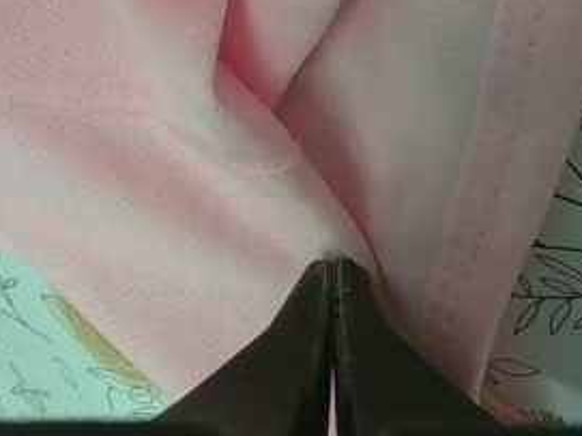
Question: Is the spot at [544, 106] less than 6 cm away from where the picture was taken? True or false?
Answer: false

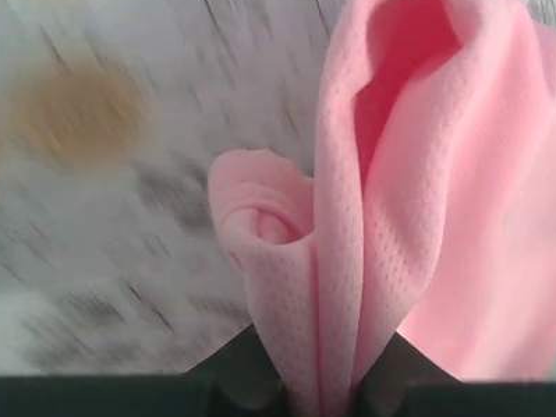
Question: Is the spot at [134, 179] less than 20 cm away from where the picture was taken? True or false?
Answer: true

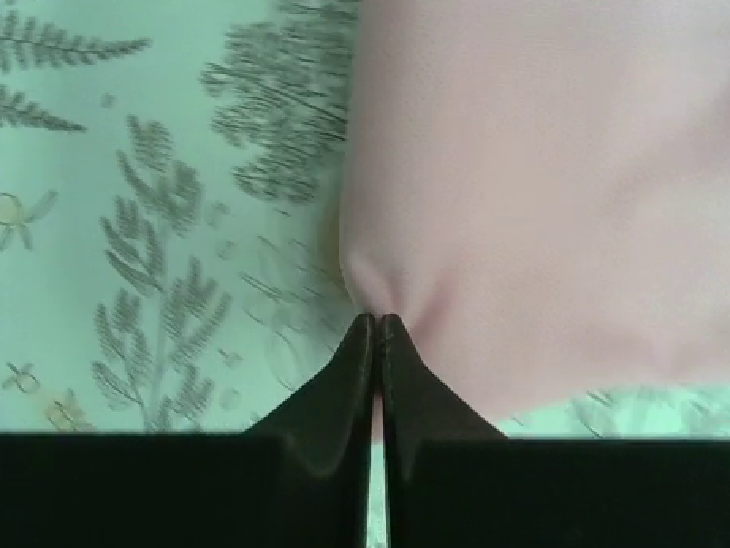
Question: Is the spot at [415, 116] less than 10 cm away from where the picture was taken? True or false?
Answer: false

